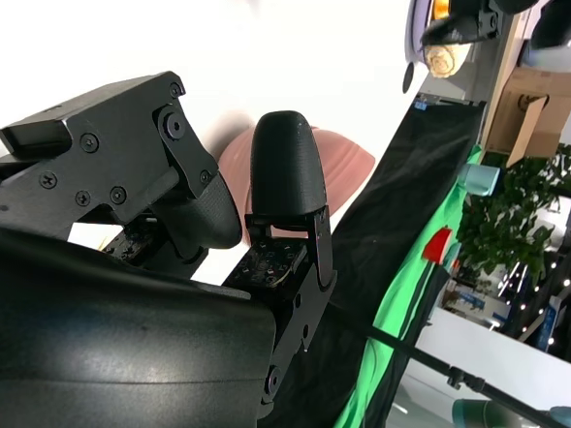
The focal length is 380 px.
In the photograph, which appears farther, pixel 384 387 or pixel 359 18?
pixel 384 387

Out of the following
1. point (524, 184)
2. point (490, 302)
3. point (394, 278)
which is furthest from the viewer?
point (490, 302)

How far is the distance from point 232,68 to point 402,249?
69.7cm

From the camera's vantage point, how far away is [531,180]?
336.4 centimetres

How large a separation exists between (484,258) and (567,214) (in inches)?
49.66

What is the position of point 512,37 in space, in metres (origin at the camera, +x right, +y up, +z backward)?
(0.901, 0.704, -1.524)

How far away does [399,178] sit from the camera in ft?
3.238

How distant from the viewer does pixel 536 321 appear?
442.6cm

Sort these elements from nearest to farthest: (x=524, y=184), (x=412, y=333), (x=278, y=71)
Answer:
(x=278, y=71) < (x=412, y=333) < (x=524, y=184)

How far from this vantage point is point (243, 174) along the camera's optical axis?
31.2 cm

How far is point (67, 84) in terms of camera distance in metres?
0.206

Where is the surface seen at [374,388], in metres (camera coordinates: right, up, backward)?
(0.242, -0.475, -1.024)

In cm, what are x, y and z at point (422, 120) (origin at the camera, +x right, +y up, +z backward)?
(37.1, 25.4, -104.5)

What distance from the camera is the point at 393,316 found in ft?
3.037

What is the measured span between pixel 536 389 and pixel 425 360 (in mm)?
1010

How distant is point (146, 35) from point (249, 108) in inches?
5.07

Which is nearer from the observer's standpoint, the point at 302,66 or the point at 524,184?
the point at 302,66

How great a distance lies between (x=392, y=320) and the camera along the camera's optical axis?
0.934 m

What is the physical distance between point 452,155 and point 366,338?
0.525 metres

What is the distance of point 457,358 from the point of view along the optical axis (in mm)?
1645

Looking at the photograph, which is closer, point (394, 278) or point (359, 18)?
point (359, 18)

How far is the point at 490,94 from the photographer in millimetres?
1687

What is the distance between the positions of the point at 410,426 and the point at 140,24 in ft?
5.702
